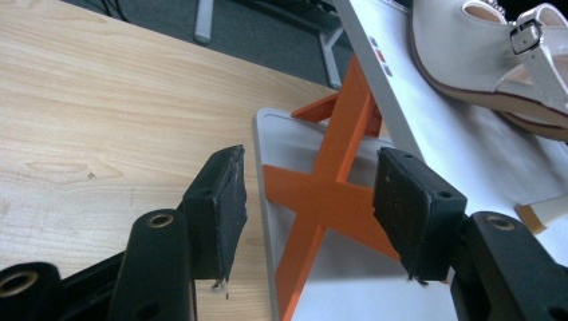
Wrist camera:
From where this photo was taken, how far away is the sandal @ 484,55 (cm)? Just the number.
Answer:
16.3
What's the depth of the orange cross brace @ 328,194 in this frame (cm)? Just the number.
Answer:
19.2
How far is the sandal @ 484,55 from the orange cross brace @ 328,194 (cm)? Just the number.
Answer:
12.1
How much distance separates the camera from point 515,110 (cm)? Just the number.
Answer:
16.4
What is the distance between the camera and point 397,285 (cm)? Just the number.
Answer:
29.7
